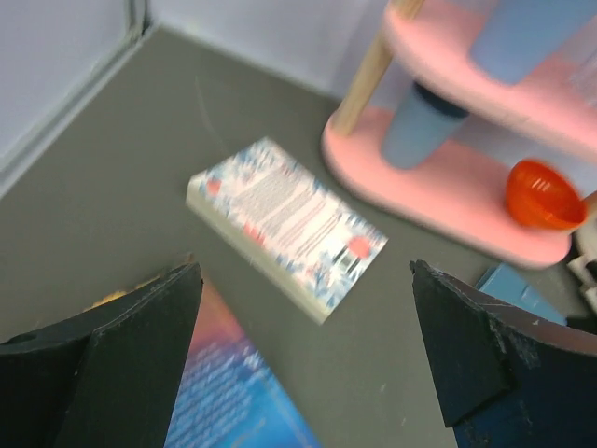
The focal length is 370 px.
Operator: From where this photo was taken, how far away is the spot at (424, 50)?
[1] 53.6 centimeters [2] 34.2 centimeters [3] 21.9 centimeters [4] 14.0 centimeters
Robot: [2]
Operator: In this picture, how far from the camera is the spot at (202, 21)?
[1] 25.7 centimeters [2] 55.8 centimeters
Robot: [2]
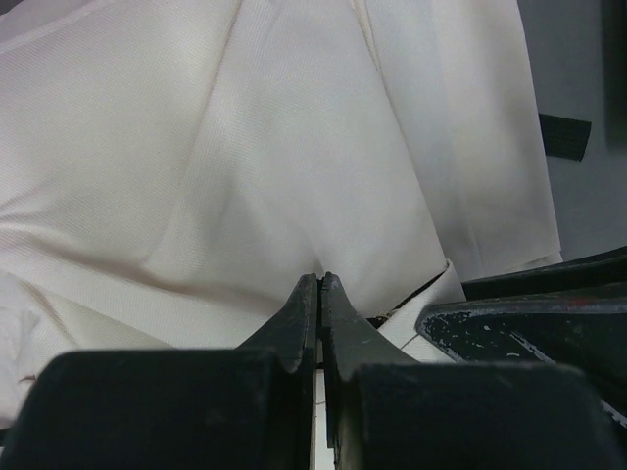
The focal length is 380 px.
Operator: From where this photo was taken, how far away is the spot at (534, 105)?
[1] 42.7 centimeters [2] 20.7 centimeters
Robot: [2]
Operator: In this picture, how far from the camera is the spot at (259, 358)?
[1] 3.7 centimeters [2] 2.1 centimeters
Robot: [1]
